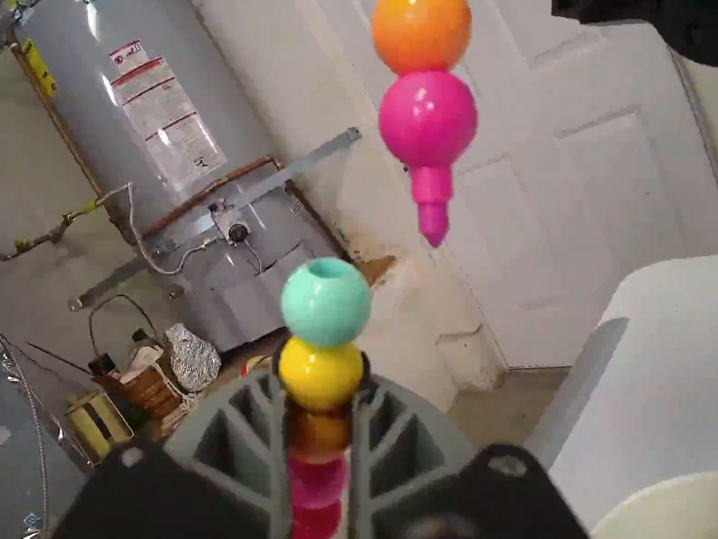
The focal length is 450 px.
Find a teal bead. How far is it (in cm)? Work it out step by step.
Location: (326, 294)
Opposite edges: (326, 257), (326, 346)
Span in pixels = 346 - 257 = 89 px
Real span: about 2.1 cm
Depth = focal length * real span / span in pixels = 450 * 2.1 / 89 = 10.6 cm
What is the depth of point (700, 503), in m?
0.137
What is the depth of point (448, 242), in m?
1.521
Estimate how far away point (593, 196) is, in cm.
115.0
